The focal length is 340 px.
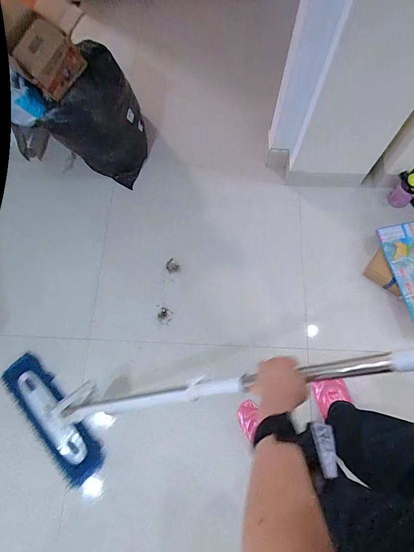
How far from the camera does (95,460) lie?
1115 millimetres

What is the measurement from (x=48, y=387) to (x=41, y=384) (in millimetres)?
25

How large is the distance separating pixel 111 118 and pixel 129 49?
575mm

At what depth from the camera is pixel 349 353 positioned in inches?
45.26

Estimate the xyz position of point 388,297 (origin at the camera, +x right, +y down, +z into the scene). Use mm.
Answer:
(696, 84, 1290)

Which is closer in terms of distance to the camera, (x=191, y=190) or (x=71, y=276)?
(x=71, y=276)

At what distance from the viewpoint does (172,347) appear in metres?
1.211

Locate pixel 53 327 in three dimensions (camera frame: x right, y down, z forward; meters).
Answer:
(-0.553, 0.187, 1.210)

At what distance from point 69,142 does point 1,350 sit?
0.790 metres

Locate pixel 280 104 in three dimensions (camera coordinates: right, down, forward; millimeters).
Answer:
(257, -602, 1186)

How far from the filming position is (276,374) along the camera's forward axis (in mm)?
507

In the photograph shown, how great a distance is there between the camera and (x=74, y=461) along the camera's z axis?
1.080 m

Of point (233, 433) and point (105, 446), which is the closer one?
point (105, 446)

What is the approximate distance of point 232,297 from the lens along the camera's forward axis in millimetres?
1317

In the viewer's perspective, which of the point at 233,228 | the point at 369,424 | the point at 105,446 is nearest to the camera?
the point at 369,424

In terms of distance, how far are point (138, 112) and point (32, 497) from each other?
1.474 m

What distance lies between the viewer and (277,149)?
4.419 feet

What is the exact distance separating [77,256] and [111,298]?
198 mm

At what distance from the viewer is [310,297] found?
4.371ft

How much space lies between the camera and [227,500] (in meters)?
1.202

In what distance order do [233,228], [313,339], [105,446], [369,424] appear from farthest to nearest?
[233,228]
[313,339]
[105,446]
[369,424]

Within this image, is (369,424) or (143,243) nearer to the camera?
(369,424)

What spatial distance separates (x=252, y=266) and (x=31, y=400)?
36.69 inches
